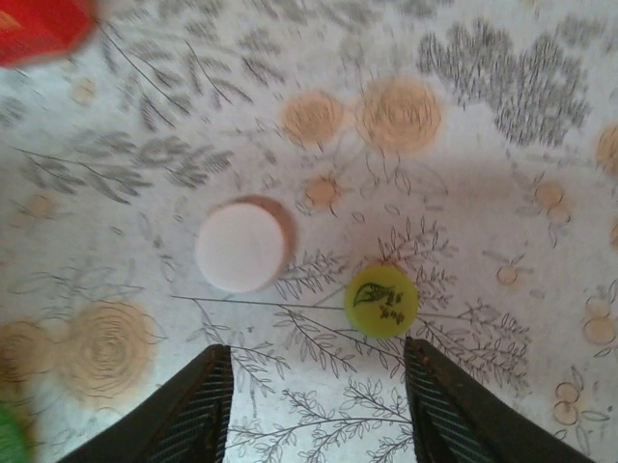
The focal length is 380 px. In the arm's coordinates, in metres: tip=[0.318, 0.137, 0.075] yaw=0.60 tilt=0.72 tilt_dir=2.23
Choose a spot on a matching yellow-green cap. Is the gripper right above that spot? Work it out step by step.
Matching yellow-green cap: pixel (381, 302)
Going straight down, the gripper lands at: (325, 348)
Offset right in the picture ≈ 0.024 m
Offset up in the picture ≈ 0.017 m
Picture right, in the arm's axes = (cos(yaw), sin(yaw)) = (cos(0.60), sin(0.60)) = (0.825, 0.565)
Picture up, in the arm's axes = (-sin(yaw), cos(yaw)) = (-0.565, 0.825)
Move = offset right × picture right + offset up × picture up = 0.024 × (0.825, 0.565) + 0.017 × (-0.565, 0.825) = (0.010, 0.028) m
Target = tip + move = (0.318, 0.137) + (0.010, 0.028) = (0.328, 0.165) m
Length of the move = √(0.010² + 0.028²) = 0.030 m
Lined up (within 0.02 m)? 0.030 ≥ 0.02, so no
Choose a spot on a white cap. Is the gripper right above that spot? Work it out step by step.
White cap: pixel (242, 247)
Going straight down, the gripper lands at: (325, 348)
Offset right in the picture ≈ -0.034 m
Offset up in the picture ≈ 0.041 m
Picture right, in the arm's axes = (cos(yaw), sin(yaw)) = (cos(0.60), sin(0.60)) = (0.825, 0.565)
Picture up, in the arm's axes = (-sin(yaw), cos(yaw)) = (-0.565, 0.825)
Move = offset right × picture right + offset up × picture up = -0.034 × (0.825, 0.565) + 0.041 × (-0.565, 0.825) = (-0.051, 0.015) m
Target = tip + move = (0.318, 0.137) + (-0.051, 0.015) = (0.267, 0.152) m
Length of the move = √((-0.051)² + 0.015²) = 0.053 m
Lined up (within 0.02 m)? 0.053 ≥ 0.02, so no
